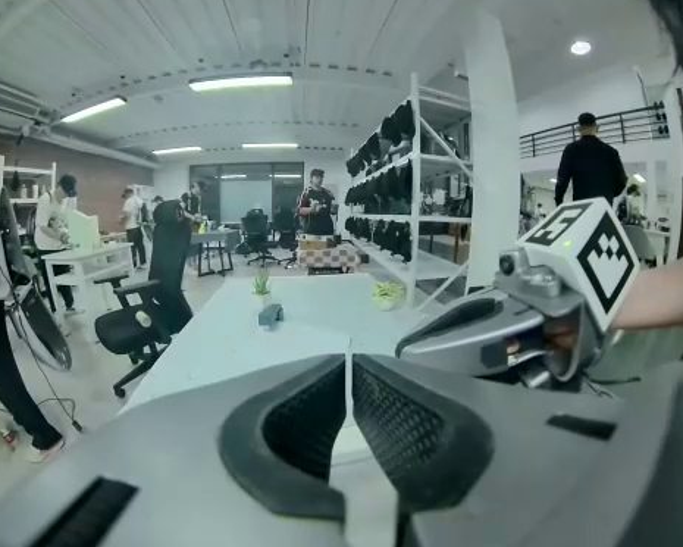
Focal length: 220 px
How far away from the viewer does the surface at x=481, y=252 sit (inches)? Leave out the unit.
53.5
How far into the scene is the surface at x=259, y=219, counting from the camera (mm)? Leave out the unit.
4354
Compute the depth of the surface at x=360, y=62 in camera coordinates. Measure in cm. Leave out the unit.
193.6
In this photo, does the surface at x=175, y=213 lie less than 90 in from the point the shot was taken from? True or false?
true
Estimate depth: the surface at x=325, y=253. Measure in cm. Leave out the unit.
233.7
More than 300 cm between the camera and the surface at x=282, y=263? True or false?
true
